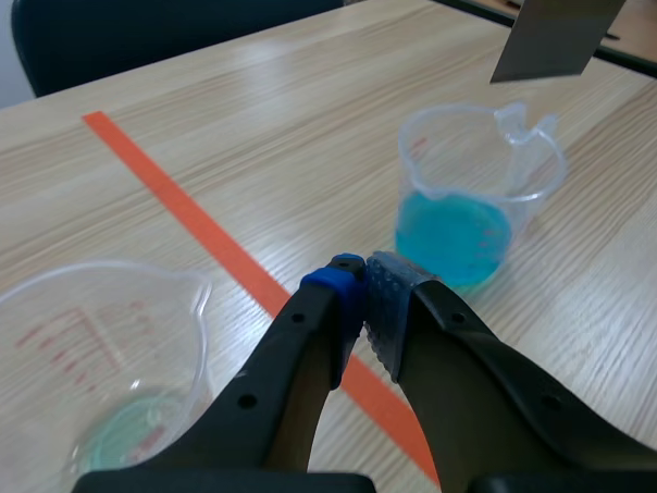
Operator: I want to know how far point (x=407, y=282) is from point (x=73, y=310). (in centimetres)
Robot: 16.0 cm.
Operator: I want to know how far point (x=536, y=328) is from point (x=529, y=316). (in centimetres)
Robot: 0.9 cm.
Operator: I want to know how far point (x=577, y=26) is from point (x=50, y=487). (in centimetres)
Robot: 31.1 cm.
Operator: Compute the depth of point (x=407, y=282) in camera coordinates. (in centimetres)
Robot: 9.9 cm.
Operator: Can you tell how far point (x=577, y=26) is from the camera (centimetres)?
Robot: 17.1 cm.
